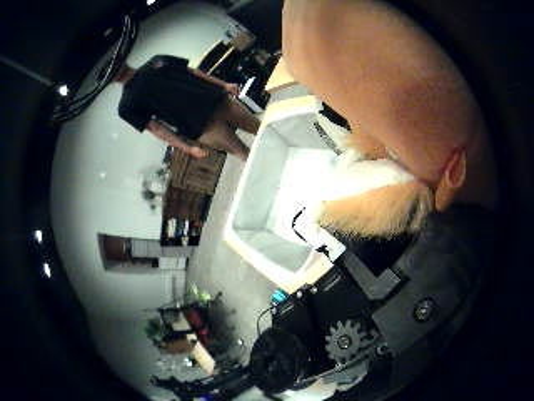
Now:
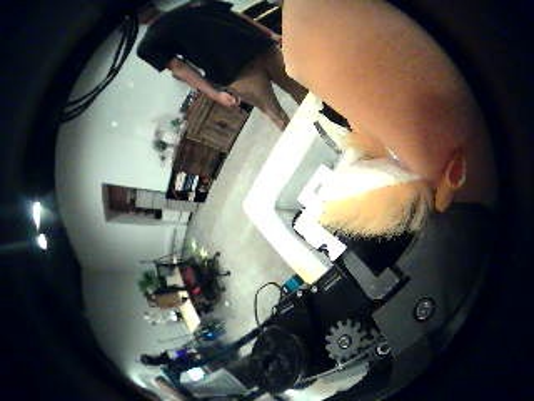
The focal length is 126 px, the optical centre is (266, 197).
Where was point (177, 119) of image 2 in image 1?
[161, 169]
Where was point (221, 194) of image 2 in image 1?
[213, 235]
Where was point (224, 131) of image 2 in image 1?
[206, 175]
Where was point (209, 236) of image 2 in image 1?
[208, 277]
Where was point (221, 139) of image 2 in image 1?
[204, 183]
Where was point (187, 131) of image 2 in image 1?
[172, 179]
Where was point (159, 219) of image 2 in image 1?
[156, 267]
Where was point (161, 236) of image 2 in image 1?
[161, 284]
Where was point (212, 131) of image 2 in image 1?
[195, 176]
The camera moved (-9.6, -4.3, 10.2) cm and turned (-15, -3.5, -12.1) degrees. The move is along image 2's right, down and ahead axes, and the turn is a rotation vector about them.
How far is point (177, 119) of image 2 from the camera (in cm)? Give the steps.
Match in image 1: (161, 169)
Lens distortion: too large to triangulate
Depth by eye: about 151.3 cm
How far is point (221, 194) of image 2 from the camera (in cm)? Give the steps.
Match in image 1: (213, 235)
Lens distortion: small
With the camera's turn undone = (213, 235) rotated by (15, 3.5, 12.1) degrees = (220, 190)
Shift in y = 190 - 194 = -4 px, too small to triangulate
Depth by eye: about 212.4 cm
